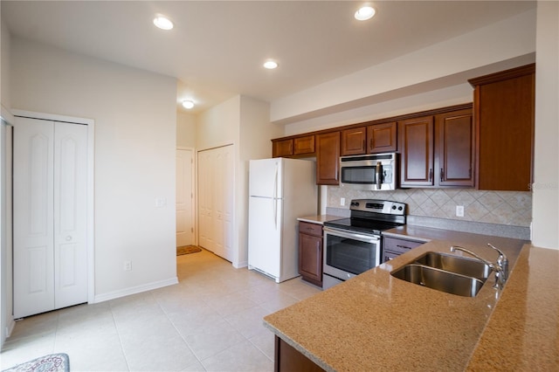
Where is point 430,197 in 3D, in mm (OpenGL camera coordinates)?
(1704, -133, -2932)

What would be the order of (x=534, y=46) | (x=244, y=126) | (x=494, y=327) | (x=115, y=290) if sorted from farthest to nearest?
(x=244, y=126)
(x=115, y=290)
(x=534, y=46)
(x=494, y=327)

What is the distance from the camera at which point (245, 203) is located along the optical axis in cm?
427

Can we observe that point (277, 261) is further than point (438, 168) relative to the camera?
Yes

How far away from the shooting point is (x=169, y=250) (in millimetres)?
3512

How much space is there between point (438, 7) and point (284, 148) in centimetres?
270

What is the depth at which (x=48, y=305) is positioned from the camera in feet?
8.96

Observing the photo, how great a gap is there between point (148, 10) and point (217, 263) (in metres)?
3.63

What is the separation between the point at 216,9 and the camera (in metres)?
2.09

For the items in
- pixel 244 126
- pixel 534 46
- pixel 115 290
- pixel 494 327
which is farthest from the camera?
pixel 244 126

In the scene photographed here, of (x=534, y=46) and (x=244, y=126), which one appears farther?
(x=244, y=126)

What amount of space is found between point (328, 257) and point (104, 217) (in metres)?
2.73

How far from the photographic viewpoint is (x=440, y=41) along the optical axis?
2.49 metres

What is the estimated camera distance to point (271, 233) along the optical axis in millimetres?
3711

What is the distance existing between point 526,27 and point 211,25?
8.45 ft

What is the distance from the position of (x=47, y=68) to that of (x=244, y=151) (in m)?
2.47

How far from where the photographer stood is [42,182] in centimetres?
267

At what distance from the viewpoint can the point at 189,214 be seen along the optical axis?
18.2 ft

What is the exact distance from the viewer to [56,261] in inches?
109

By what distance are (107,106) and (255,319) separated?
293cm

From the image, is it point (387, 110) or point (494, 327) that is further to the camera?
point (387, 110)

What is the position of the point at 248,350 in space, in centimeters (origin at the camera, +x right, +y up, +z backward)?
(-26, -139, -219)

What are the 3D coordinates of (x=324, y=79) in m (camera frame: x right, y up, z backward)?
(0.60, 1.43, -3.46)
